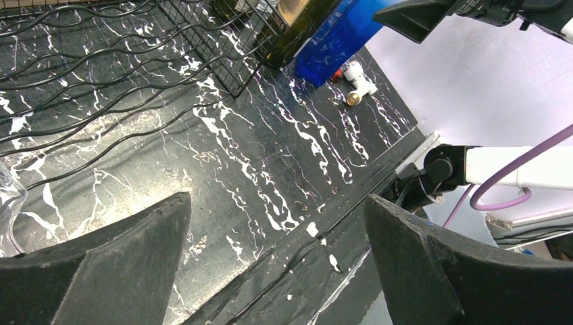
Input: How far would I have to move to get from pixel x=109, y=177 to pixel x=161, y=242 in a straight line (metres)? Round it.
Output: around 0.23 m
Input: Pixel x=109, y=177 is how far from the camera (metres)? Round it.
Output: around 0.30 m
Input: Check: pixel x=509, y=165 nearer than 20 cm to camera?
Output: no
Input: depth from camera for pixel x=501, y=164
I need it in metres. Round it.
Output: around 0.41 m
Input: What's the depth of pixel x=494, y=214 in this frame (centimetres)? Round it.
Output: around 73 cm
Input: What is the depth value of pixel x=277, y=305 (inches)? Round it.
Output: around 14 in
